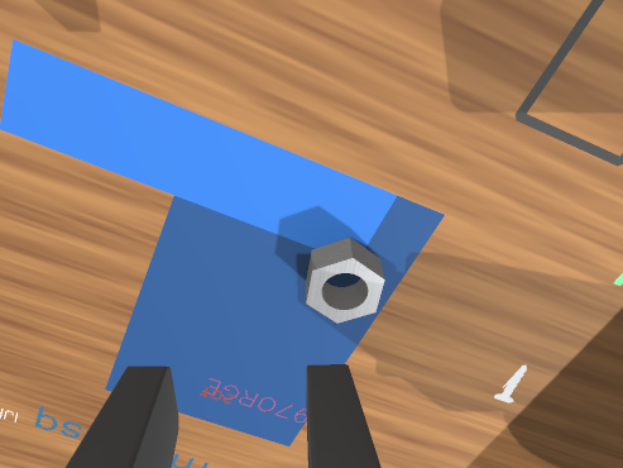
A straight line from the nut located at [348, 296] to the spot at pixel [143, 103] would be 7.5 cm long.
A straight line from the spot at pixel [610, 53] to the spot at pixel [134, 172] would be 11.6 cm long.
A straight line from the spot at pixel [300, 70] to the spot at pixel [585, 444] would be 16.3 cm long.
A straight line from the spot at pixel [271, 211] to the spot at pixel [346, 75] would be 4.1 cm long.
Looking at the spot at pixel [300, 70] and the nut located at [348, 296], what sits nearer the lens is the spot at pixel [300, 70].
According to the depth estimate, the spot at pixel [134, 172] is 13.2 cm from the camera.
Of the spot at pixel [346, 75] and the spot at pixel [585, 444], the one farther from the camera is the spot at pixel [585, 444].
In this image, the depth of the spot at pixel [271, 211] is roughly 13.9 cm.
